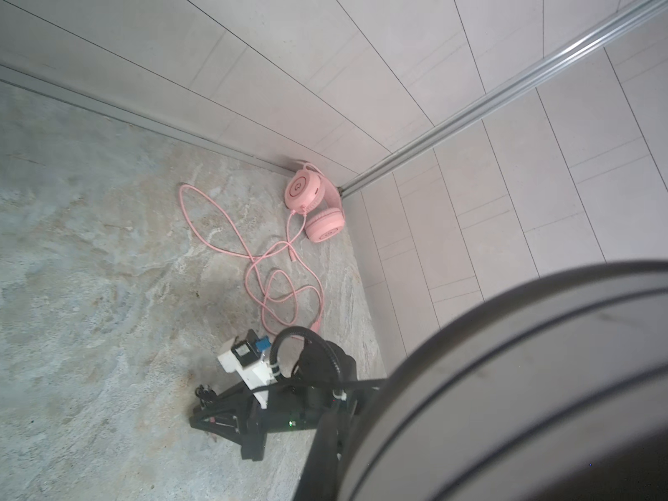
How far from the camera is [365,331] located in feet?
2.590

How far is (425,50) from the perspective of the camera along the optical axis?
544 mm

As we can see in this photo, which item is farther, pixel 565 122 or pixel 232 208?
pixel 565 122

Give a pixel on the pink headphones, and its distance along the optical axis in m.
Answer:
(315,203), 0.658 m

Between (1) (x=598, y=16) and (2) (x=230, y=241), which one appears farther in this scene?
(1) (x=598, y=16)

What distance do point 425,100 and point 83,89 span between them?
0.641m

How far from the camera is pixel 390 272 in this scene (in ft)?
2.904

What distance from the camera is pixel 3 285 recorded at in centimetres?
29.5

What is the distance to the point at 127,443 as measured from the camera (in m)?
0.325

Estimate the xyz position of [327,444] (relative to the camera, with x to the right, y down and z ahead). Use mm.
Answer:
(-2, 51, 76)

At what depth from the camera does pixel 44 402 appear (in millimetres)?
286

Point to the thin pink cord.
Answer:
(279, 286)

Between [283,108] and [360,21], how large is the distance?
202 mm

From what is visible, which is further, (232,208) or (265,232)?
(265,232)

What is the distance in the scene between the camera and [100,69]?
0.418 m

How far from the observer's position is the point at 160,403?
364 millimetres

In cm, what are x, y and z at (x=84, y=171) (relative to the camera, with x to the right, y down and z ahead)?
(-33.9, -9.9, 38.9)

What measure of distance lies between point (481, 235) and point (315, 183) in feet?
1.488

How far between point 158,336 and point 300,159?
1.737 feet
